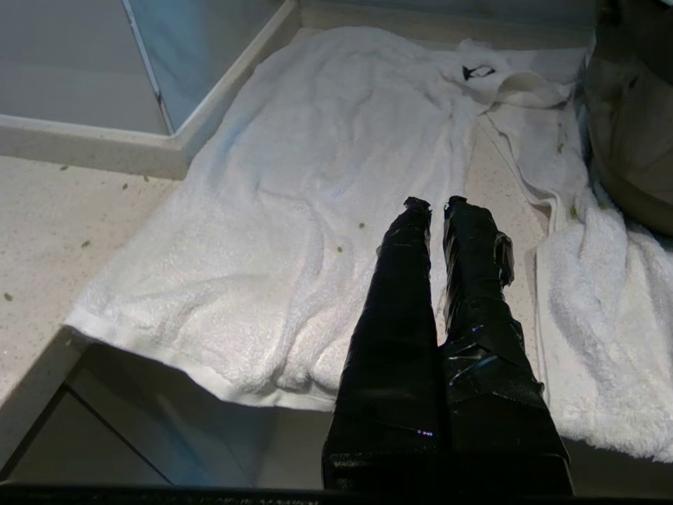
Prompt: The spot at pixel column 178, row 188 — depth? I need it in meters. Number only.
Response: 0.460

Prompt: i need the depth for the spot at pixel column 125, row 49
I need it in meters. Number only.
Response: 0.411

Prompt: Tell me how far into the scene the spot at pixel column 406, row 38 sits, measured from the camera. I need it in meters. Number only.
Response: 0.697

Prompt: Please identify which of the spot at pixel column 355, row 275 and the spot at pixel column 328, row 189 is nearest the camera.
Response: spot at pixel column 355, row 275

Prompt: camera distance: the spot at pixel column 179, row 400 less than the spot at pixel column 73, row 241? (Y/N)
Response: N

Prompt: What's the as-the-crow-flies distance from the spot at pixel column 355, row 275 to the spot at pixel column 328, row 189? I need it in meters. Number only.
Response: 0.117

